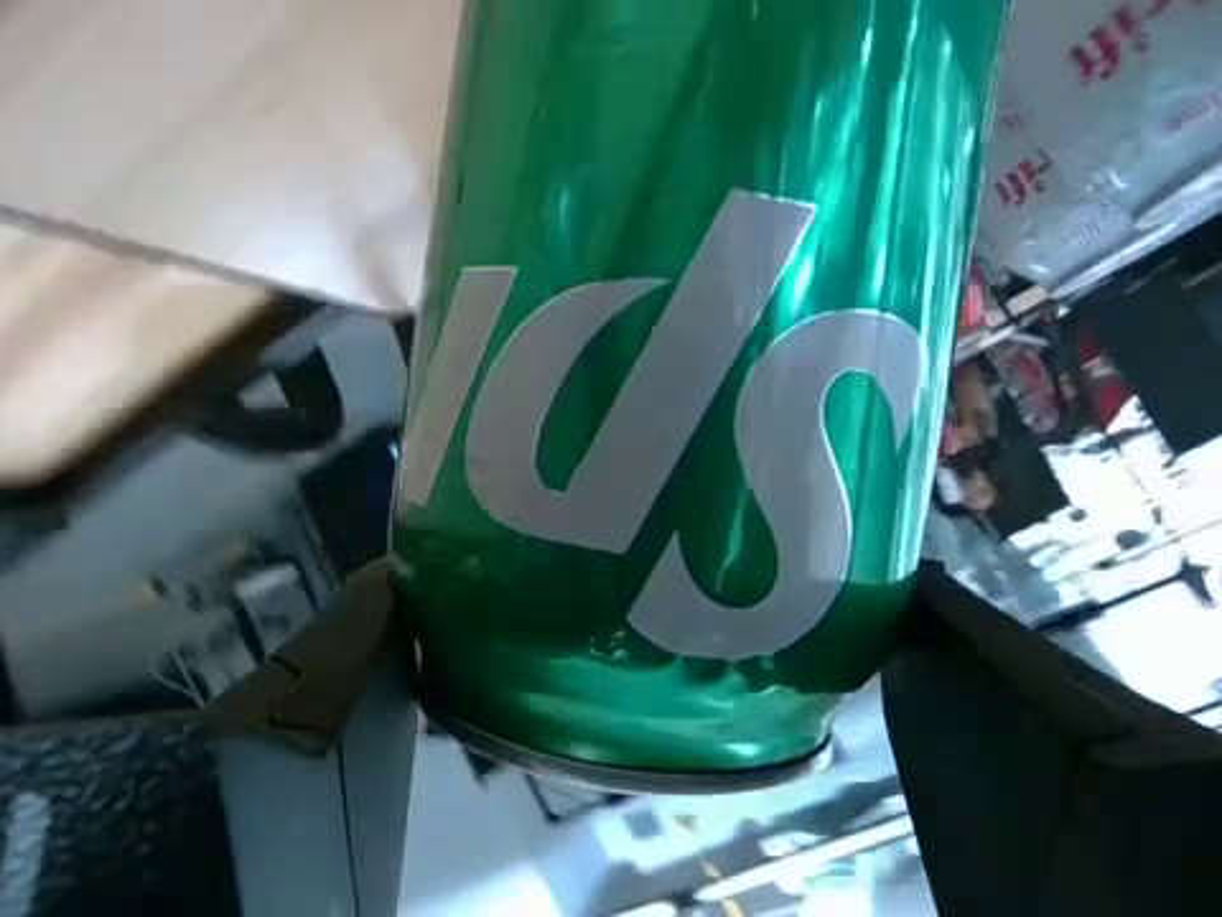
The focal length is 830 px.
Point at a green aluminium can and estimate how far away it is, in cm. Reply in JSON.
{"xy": [714, 164], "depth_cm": 7.5}
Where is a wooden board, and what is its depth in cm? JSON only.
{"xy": [199, 128], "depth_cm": 20.4}
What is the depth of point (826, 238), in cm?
7.7
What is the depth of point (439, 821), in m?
2.136
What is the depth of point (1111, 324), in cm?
231.8
